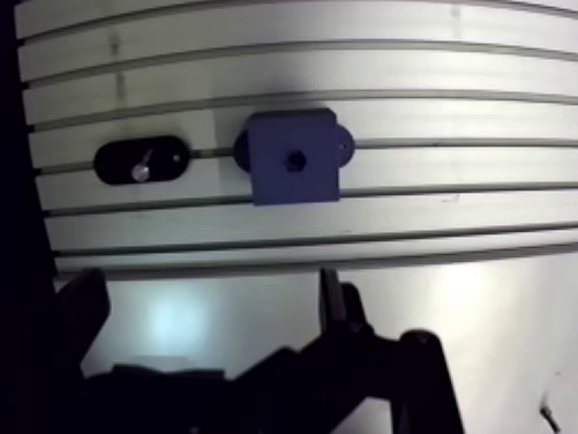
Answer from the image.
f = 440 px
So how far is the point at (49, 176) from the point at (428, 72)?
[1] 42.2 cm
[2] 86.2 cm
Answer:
1
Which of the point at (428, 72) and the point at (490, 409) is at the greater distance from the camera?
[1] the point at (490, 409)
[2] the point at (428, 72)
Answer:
1
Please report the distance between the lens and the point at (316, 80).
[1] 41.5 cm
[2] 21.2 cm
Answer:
1
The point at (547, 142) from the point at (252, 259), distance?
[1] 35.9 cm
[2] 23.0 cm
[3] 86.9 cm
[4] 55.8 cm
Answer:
1
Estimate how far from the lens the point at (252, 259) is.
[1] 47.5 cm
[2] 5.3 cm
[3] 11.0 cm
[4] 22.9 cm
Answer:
1
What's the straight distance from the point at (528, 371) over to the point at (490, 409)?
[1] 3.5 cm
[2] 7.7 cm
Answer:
2
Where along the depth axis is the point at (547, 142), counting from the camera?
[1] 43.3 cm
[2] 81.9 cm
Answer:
1
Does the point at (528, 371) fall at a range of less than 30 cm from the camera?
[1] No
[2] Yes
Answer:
1
